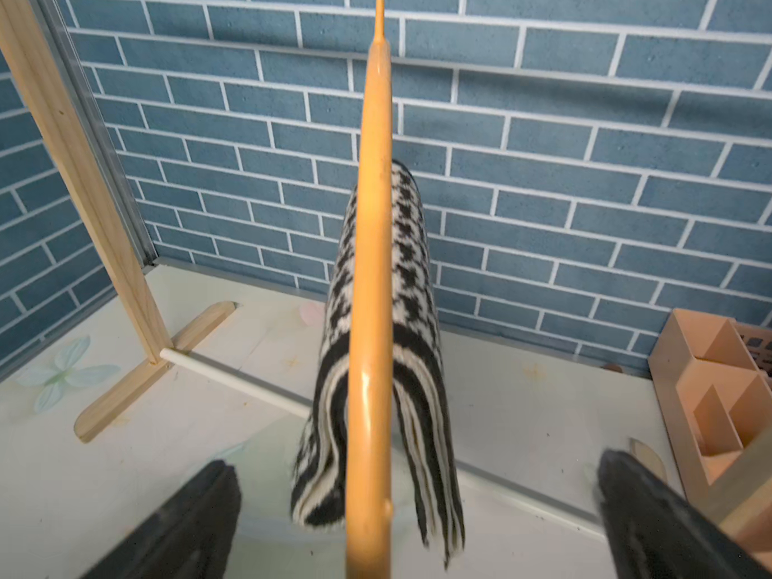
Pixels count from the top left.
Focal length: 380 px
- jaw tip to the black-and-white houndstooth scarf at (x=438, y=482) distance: 0.01 m
